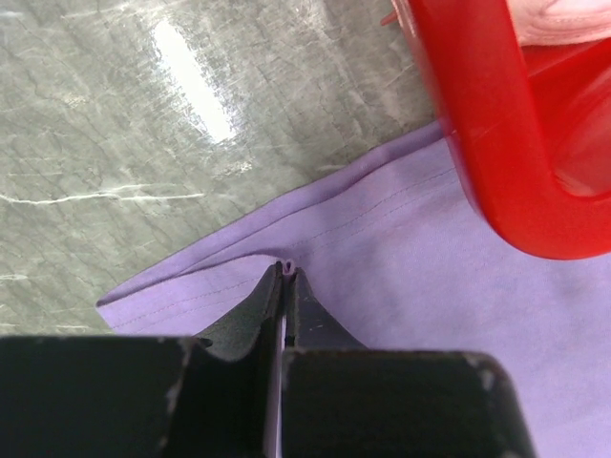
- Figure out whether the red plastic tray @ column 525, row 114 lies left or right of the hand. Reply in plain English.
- Horizontally, the red plastic tray @ column 525, row 114 is offset from the gripper to the right.
